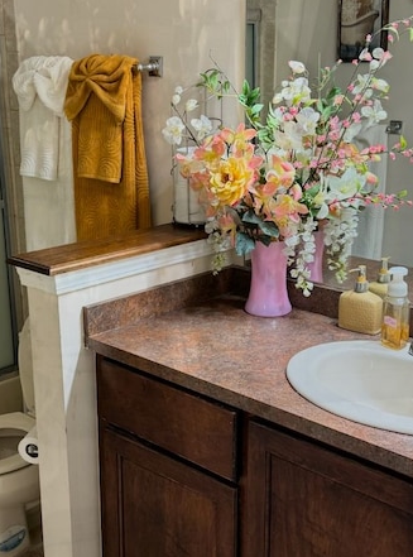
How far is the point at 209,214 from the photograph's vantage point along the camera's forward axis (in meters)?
1.86

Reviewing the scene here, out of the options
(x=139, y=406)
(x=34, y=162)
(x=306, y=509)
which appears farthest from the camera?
(x=34, y=162)

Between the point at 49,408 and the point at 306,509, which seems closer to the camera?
the point at 306,509

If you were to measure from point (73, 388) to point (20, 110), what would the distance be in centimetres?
113

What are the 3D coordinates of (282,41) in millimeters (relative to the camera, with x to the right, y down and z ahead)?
(186, -584, 1909)

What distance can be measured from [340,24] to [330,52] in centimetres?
7

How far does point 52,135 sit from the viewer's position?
2427 millimetres

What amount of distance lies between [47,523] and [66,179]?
1055mm

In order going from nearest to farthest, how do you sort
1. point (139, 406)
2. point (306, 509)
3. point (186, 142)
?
1. point (306, 509)
2. point (139, 406)
3. point (186, 142)

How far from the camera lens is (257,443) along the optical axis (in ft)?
4.91

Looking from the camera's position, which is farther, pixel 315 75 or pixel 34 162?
pixel 34 162

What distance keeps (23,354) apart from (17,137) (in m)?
0.79

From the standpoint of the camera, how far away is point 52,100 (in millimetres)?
2367

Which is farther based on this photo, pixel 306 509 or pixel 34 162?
pixel 34 162

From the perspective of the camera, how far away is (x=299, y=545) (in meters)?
1.47

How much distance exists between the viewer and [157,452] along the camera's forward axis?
1.71m

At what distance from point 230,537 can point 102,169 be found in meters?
1.10

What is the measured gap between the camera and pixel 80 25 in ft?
7.76

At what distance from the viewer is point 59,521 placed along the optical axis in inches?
75.3

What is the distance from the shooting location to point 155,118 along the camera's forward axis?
2202 mm

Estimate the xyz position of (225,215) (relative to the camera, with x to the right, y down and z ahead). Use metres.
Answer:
(0.04, -0.15, 1.84)

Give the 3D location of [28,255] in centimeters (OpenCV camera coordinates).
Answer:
(-41, -5, 178)

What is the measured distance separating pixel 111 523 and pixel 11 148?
1.47m
